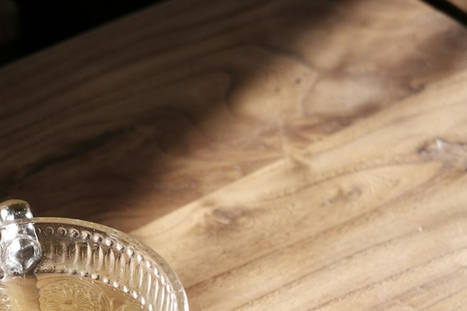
Checking: how far is the glass cup handle at pixel (18, 237) from the point at (214, 176)? A rough figure will do. -> approximately 16 cm
Can you see whether the point at (214, 176) or the glass cup handle is farther from the camera? -> the point at (214, 176)
Find the distance between the point at (457, 168) and the point at (392, 59). A rough figure will do. -> approximately 9 cm
What's the range from the camera to the point at (392, 59)? A rough figure will do. -> approximately 84 cm
camera to the point at (420, 209) distance pls
A rough figure will do. -> approximately 75 cm
camera to the point at (457, 168) distance pls
A rough figure will do. -> approximately 77 cm
